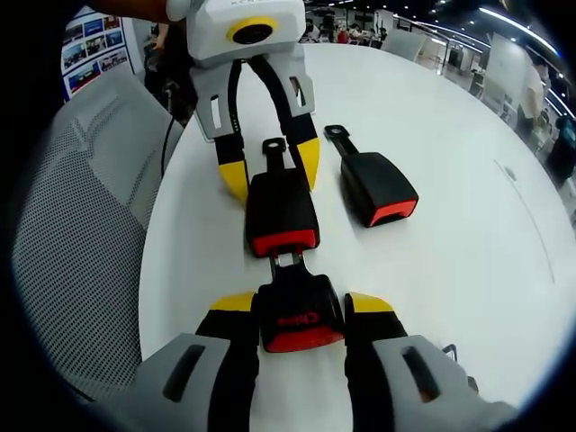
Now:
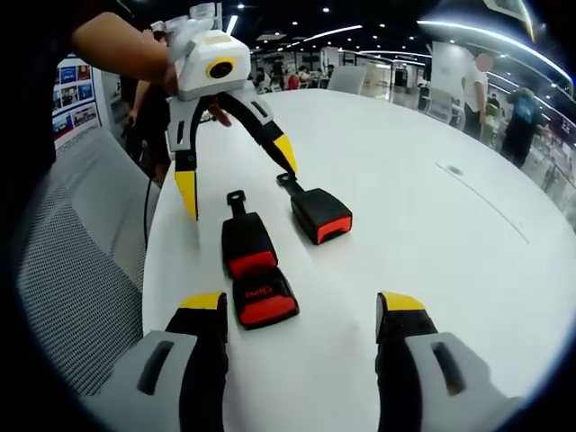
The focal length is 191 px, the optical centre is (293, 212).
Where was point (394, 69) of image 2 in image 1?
[450, 48]
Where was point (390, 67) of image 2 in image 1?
[445, 44]
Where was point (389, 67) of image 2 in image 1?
[444, 44]
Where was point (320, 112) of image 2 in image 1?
[375, 69]
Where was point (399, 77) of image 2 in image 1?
[453, 57]
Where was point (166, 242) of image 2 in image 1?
[181, 193]
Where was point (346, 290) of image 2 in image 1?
[390, 294]
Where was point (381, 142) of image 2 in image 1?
[440, 117]
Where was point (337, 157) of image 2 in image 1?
[396, 121]
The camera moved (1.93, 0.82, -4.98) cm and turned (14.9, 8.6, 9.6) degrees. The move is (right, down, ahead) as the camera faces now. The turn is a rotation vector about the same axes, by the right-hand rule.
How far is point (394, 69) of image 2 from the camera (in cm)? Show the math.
Same point in image 1: (450, 48)
Lens distortion: too large to triangulate
Depth ≈ 394.8 cm
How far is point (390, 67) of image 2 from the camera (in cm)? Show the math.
Same point in image 1: (445, 44)
Lens distortion: too large to triangulate
Depth ≈ 398.8 cm
